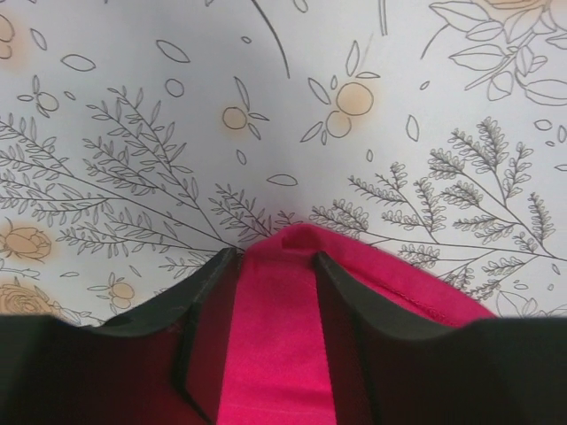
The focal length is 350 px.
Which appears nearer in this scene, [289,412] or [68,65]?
[68,65]

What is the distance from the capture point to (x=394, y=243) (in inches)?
5.84

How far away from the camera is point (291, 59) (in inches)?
4.46

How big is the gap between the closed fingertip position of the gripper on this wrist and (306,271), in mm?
16

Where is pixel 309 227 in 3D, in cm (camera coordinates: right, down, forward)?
(1.3, 0.5, 14.2)

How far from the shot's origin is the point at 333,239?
5.66 inches

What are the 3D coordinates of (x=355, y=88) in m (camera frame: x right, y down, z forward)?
(0.027, -0.043, 0.118)

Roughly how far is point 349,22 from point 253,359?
15.5cm

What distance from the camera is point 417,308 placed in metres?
0.160

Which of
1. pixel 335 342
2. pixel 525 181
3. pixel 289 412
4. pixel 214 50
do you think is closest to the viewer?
pixel 335 342

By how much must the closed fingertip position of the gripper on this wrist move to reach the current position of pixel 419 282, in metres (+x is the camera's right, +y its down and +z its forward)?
(0.065, 0.012, 0.006)

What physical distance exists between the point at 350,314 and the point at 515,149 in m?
0.099

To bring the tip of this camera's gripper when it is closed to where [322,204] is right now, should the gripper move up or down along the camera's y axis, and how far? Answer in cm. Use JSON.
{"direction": "up", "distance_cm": 2.2}

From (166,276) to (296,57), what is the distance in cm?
10.7

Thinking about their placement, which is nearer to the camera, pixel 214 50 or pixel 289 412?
pixel 214 50

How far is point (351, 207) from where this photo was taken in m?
0.140

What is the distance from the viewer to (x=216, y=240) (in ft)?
0.484

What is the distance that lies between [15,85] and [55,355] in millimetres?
121

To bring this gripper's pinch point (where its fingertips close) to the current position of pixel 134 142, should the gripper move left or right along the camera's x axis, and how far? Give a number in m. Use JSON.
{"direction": "left", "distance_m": 0.051}

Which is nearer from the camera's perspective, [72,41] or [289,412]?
[72,41]

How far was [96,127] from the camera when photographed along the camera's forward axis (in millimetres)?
124

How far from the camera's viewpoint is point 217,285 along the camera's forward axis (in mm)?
102

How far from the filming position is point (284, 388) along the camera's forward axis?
7.44 inches

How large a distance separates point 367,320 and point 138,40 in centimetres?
10.8

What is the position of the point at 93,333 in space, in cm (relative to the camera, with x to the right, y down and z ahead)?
(-2.2, 1.4, 4.1)

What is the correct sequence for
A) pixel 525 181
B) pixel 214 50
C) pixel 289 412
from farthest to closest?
pixel 289 412
pixel 525 181
pixel 214 50

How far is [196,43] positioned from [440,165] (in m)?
0.097
